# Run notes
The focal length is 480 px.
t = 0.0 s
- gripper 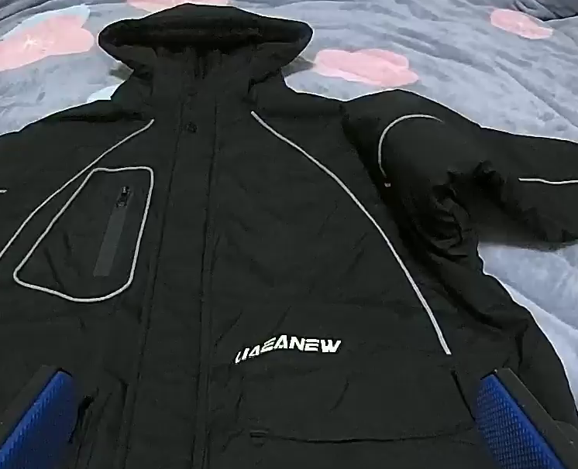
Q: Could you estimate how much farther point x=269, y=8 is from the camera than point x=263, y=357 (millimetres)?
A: 534 mm.
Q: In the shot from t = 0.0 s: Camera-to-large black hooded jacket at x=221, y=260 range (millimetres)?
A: 377 mm.
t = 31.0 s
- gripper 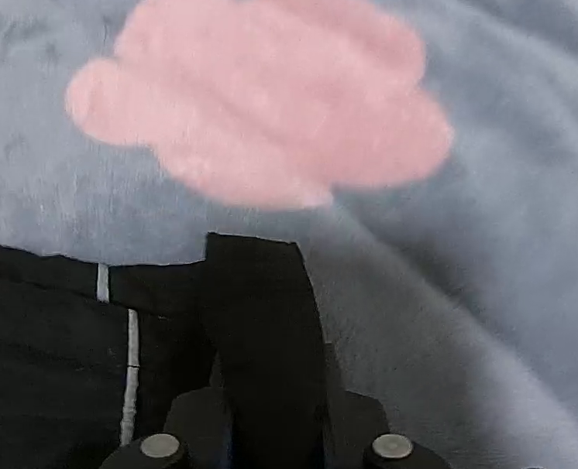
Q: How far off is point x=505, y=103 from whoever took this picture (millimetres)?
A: 180 mm.
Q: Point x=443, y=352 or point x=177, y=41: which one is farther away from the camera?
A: Point x=177, y=41.
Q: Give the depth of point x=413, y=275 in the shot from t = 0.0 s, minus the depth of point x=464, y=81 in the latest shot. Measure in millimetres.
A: 183 mm.
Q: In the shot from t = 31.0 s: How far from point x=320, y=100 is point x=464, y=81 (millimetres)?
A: 63 mm.
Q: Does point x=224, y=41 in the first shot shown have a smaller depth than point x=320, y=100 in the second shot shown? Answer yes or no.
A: No.
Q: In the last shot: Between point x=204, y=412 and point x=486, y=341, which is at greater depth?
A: Point x=486, y=341.
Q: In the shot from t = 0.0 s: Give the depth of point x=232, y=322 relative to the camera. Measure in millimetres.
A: 330 mm.
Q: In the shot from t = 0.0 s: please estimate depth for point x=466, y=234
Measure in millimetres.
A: 356 mm.
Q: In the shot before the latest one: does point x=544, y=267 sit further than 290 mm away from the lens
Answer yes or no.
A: Yes.
